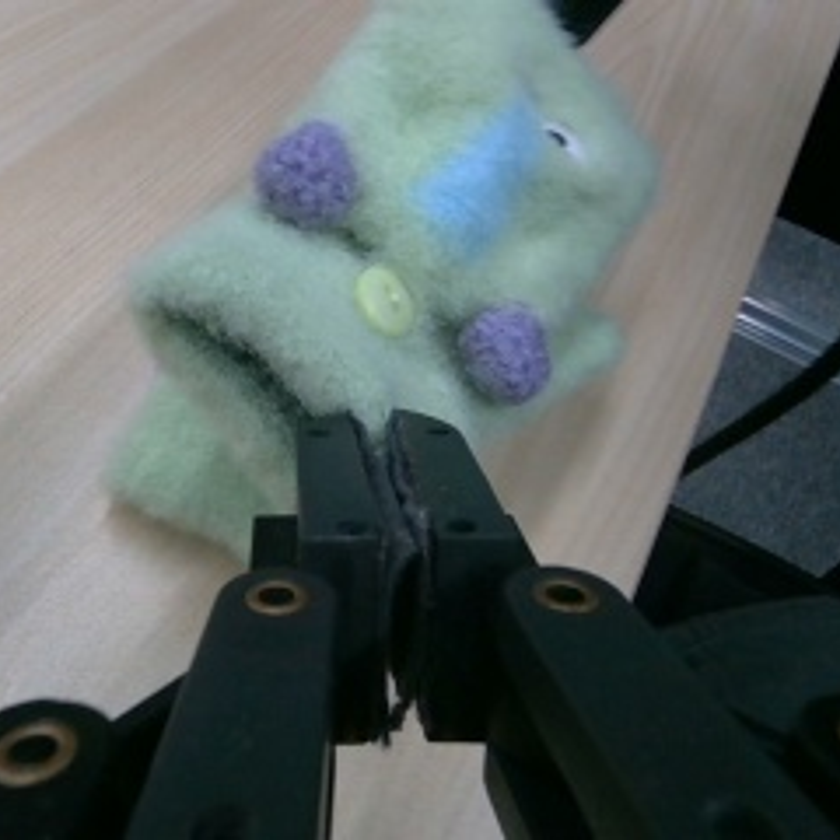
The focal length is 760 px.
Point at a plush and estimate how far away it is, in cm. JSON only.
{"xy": [369, 288], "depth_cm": 11.8}
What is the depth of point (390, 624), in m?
0.08
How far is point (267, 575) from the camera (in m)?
0.07
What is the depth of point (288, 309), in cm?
9.5
